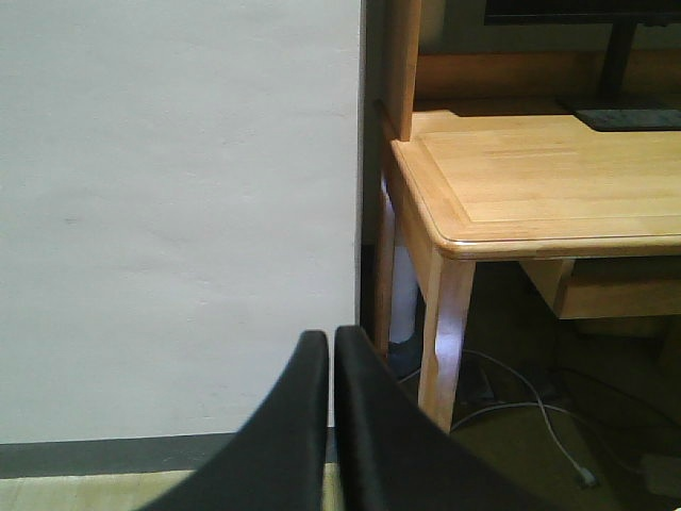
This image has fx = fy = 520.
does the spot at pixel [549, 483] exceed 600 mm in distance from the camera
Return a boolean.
True

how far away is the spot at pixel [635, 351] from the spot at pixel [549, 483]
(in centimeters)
54.4 cm

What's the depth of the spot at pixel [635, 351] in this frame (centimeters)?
146.6 cm

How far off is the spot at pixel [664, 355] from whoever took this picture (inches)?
56.0 in

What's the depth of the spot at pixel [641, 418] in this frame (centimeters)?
127.7 cm

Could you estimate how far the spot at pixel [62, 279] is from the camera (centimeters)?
88.4 cm

